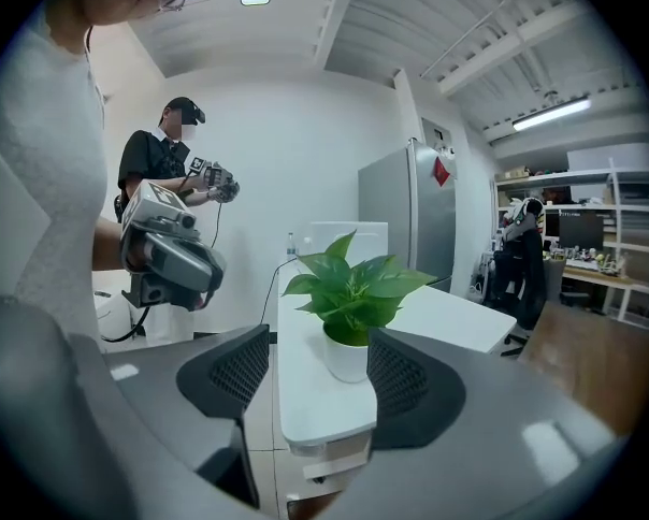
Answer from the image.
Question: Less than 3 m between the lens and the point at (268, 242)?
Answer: Yes.

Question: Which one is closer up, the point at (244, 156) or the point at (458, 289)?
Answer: The point at (244, 156).

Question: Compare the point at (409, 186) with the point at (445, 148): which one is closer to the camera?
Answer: The point at (409, 186).

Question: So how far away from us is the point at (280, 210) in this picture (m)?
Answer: ~1.20 m.

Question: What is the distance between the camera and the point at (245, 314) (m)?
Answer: ~1.24 m.

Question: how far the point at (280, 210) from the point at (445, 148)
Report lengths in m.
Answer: ~1.80 m.

